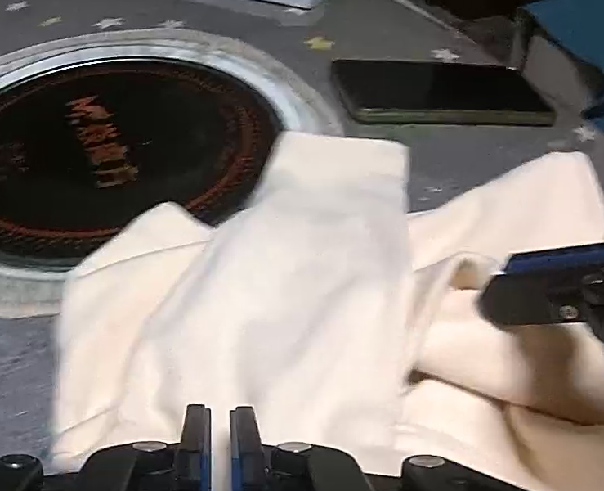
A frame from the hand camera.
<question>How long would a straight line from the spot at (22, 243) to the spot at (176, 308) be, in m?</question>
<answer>Close to 0.126 m.</answer>
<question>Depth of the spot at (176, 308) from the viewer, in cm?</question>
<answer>I'd estimate 21.9 cm.</answer>
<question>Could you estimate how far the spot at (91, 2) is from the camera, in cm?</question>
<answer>Estimated at 54.5 cm.</answer>
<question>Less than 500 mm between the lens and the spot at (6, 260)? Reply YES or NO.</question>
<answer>YES.</answer>
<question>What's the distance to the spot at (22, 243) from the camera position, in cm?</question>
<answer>About 29.4 cm.</answer>
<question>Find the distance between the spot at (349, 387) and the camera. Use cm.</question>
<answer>I'd estimate 19.5 cm.</answer>
